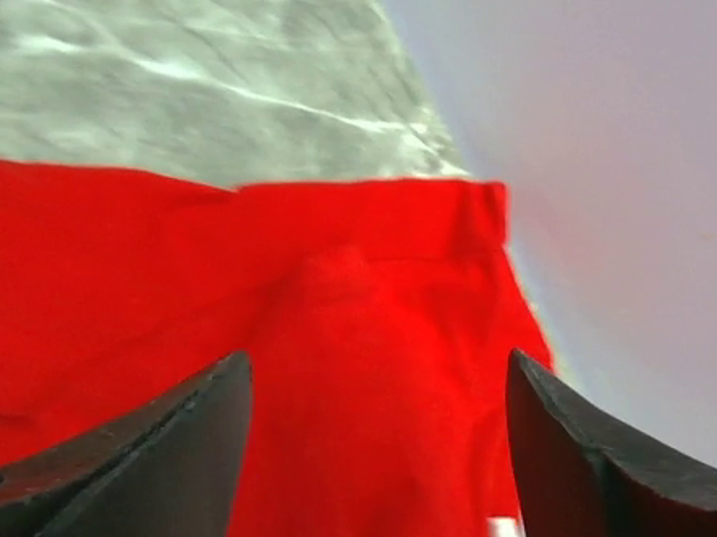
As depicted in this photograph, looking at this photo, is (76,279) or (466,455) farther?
(466,455)

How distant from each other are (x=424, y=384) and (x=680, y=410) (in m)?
0.16

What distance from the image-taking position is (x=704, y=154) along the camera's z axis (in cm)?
25.3

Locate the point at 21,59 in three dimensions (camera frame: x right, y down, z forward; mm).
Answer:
(-108, -67, 212)

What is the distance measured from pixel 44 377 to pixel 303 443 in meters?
0.10

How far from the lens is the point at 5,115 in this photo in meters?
0.21

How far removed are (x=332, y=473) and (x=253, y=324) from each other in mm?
68

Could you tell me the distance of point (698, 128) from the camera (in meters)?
0.25

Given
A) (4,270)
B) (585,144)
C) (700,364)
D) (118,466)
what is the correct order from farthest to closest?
(700,364)
(585,144)
(4,270)
(118,466)

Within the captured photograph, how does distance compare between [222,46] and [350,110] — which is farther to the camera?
[350,110]

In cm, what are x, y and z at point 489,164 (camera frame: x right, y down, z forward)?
(6.8, -5.4, 32.7)

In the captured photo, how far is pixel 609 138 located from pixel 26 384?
0.799 feet

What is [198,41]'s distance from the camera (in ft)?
0.82

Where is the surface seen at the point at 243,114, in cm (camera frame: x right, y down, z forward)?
(-4.5, -6.1, 25.7)

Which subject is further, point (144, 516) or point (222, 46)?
point (222, 46)

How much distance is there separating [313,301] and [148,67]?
10.5cm

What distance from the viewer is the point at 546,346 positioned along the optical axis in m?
0.34

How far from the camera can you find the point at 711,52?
230mm

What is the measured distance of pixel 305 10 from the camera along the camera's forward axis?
282 millimetres

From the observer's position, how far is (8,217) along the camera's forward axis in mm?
197

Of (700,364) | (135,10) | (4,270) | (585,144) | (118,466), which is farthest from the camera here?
(700,364)

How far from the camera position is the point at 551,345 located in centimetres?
35.6

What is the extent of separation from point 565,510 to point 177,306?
0.536 ft
